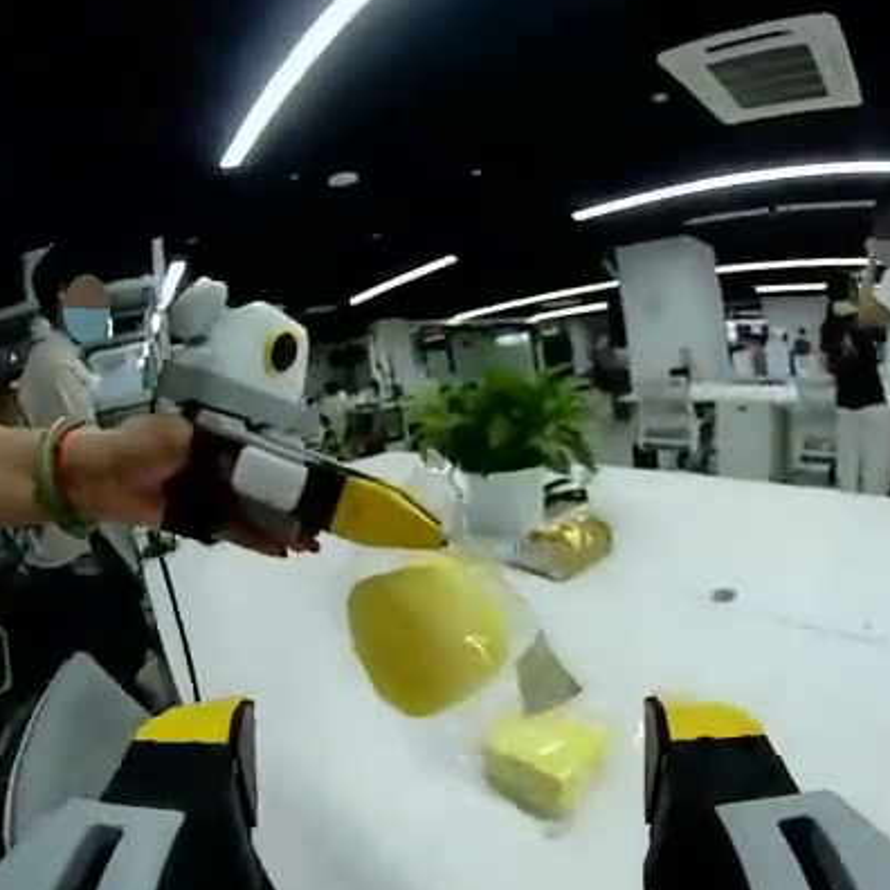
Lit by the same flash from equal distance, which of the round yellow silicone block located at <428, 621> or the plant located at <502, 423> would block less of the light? the round yellow silicone block
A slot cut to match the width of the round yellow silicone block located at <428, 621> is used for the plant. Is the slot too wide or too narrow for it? too narrow
